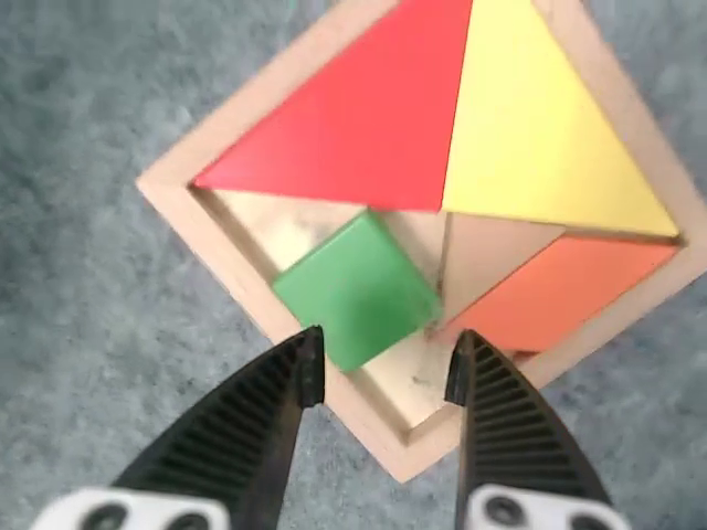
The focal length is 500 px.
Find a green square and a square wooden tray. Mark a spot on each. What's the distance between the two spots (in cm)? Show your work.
Green square: at (357, 286), depth ≈ 14.2 cm
Square wooden tray: at (389, 403), depth ≈ 15.7 cm
Difference in the image plane ≈ 3.9 cm
Depth difference = 15.7 - 14.2 = 1.5 cm
Distance = √(difference in the image plane² + depth difference²) = √(3.9² + 1.5²) = 4.2 cm
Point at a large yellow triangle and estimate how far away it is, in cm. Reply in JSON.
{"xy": [538, 155], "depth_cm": 13.7}
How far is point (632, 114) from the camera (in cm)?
13.6
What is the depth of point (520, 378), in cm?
10.6
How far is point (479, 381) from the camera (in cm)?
10.6
